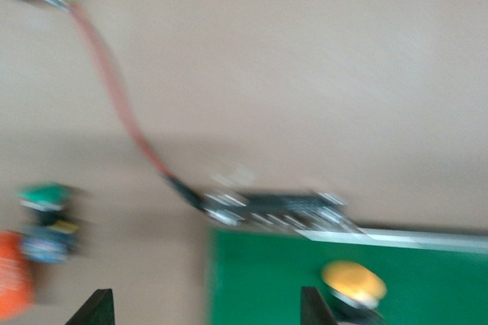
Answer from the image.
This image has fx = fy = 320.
- Should the TCP slide left or right to align with the yellow-capped button @ (354, 284)?
- Going by the photo, right.
- What's the hand-relative offset to the green-capped button @ (46, 219)?
- 17.8 cm left, 0.3 cm up and 15.9 cm forward, gripper frame.
- How much does the wrist need to advance for the fingertips to be even with the yellow-capped button @ (354, 284)?
- 10.3 cm along the approach axis.
